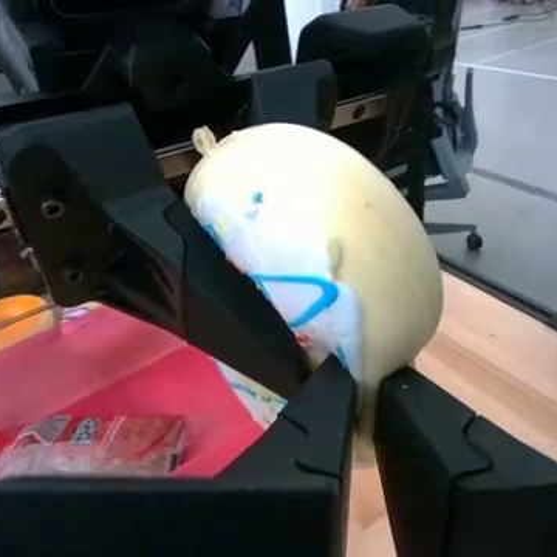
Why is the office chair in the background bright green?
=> The office chair in the background is actually grey, not bright green.
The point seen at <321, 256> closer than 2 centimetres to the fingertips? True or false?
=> false
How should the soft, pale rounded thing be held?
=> Gently, without squeezing hard
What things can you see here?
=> Pale squishy object, black gripper fingers, red packet, pink-red surface, orange item, office chair, wooden tabletop
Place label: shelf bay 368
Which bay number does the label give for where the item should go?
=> Bay 368
